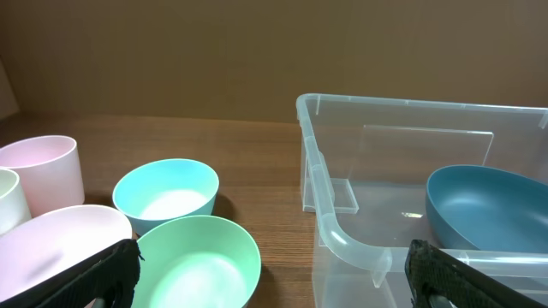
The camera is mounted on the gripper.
if the hand moves 440 mm straight ahead, does it still fall short of the pink cup seen at (60, 174)
Return a boolean.
Answer:
False
How far from the camera would you say the container seen at (379, 141) is? I need it in millimetres. No need to be exact.
Answer:
396
Would the gripper still be short of the small pale pink bowl seen at (65, 235) after advancing 230 mm in the direction it points? Return a boolean.
Answer:
False
Sideways adjustment for the container seen at (379, 141)? I need it in millimetres. No need to be exact. Positive means left.
Answer:
-150
The small pale pink bowl seen at (65, 235) sideways from the fingers: how far? I need it in millimetres. No need to be exact. Count left as positive.
Answer:
218
